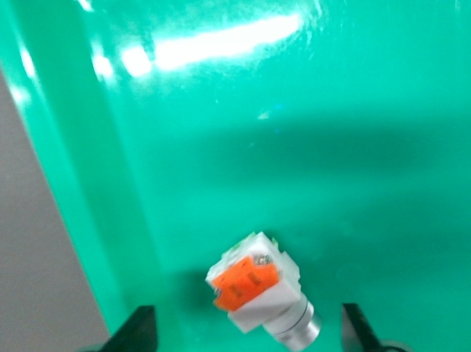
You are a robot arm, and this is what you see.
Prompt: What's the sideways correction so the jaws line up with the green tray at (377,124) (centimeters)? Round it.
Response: I'd say 6 centimeters right.

